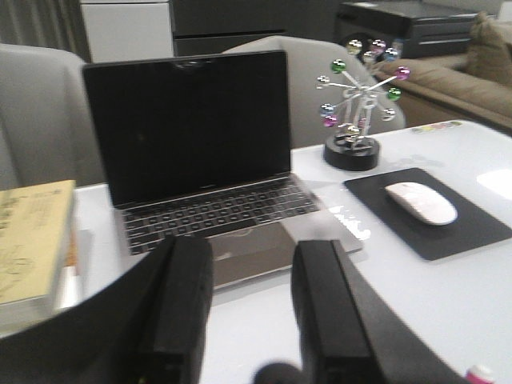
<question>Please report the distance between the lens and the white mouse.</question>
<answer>Roughly 584 millimeters.</answer>
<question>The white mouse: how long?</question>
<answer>It's 101 millimeters long.</answer>
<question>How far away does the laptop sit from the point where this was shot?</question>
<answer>Maybe 595 millimeters.</answer>
